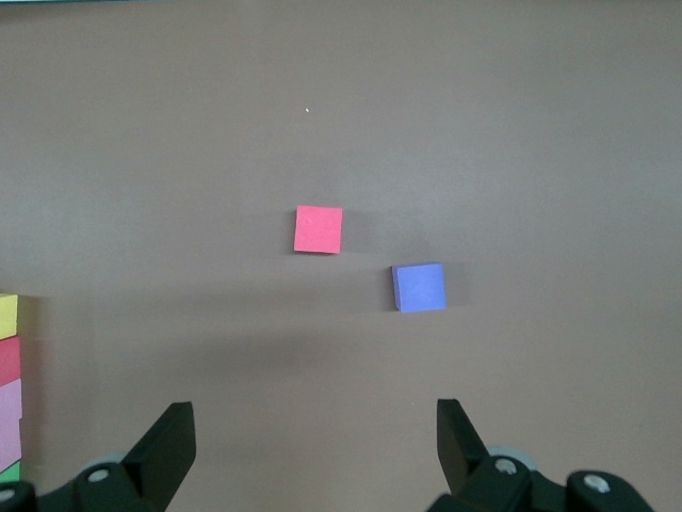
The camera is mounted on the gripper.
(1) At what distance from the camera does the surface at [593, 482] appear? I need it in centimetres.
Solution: Approximately 9.5 centimetres.
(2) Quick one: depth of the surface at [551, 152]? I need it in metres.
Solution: 0.591 metres or so.
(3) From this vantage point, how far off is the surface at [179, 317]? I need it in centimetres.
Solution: Depth: 59.8 centimetres.
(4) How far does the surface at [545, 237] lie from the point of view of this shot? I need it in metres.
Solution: 0.596 metres or so.
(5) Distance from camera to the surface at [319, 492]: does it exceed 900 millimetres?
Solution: no
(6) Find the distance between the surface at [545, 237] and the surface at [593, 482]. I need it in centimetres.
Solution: 55.8 centimetres or so.
